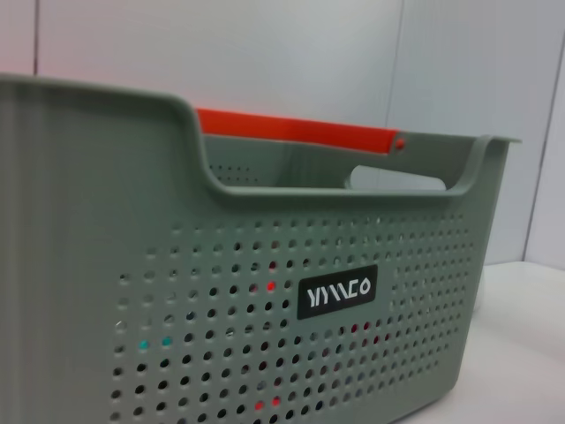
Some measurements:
How far is pixel (x=375, y=16) from me, looking through this camera?
Pixel (x=375, y=16) sits 0.61 m from the camera.
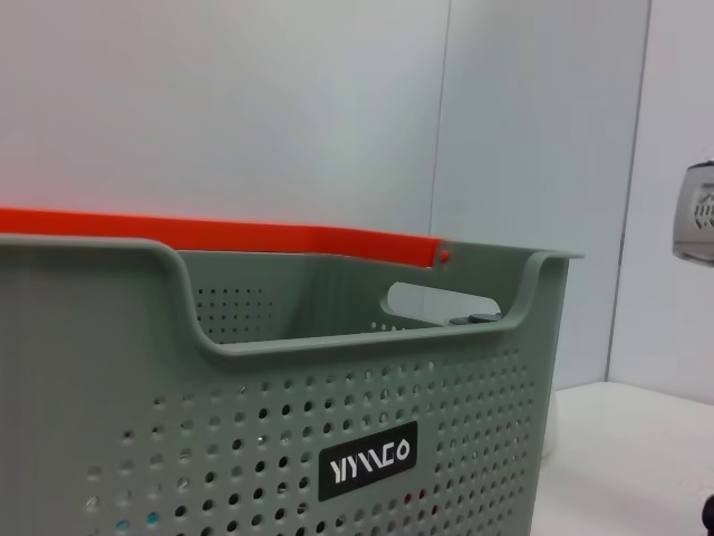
How far is pixel (x=690, y=395) from me, looking through this camera?
Pixel (x=690, y=395) sits 0.87 m from the camera.
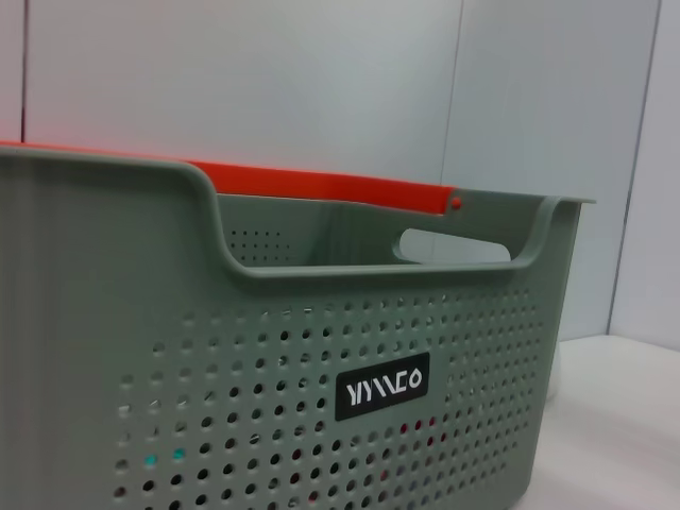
How far is pixel (x=257, y=296) from me, looking through this camera?
Pixel (x=257, y=296) sits 0.24 m from the camera.
